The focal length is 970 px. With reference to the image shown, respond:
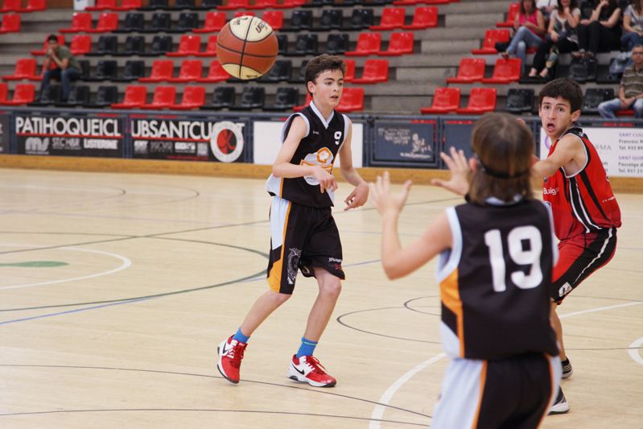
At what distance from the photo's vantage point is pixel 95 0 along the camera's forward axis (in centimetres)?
2573

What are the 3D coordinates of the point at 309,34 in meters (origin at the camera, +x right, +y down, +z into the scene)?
(-0.26, -3.83, 20.52)

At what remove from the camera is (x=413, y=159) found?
16.5 meters

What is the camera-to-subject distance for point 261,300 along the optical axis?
499cm

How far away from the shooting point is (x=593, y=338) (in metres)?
6.00

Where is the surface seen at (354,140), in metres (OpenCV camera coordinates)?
(0.58, -1.30, 16.98)

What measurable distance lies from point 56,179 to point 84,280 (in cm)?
1005

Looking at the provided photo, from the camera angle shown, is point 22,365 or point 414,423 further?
point 22,365

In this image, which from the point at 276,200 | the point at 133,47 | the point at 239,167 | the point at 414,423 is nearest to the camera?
the point at 414,423

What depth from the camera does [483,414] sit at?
8.71 ft

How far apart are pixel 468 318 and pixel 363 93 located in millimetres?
16442

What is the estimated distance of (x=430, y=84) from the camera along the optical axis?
1914 centimetres

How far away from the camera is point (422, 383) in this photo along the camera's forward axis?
4.93 metres

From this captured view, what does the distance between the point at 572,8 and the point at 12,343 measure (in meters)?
13.6

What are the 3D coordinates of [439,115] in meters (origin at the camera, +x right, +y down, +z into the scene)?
(2.02, -1.69, 16.47)

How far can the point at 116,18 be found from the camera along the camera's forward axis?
23797 millimetres

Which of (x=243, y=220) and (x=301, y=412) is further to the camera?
(x=243, y=220)

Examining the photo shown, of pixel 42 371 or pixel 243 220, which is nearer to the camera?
pixel 42 371

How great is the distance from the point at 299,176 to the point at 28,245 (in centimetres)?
566

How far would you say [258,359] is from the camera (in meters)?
5.43

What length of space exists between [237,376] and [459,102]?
13999 millimetres

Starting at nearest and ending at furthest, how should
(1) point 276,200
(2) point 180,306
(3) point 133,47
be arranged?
(1) point 276,200, (2) point 180,306, (3) point 133,47

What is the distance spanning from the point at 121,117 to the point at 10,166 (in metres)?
2.89
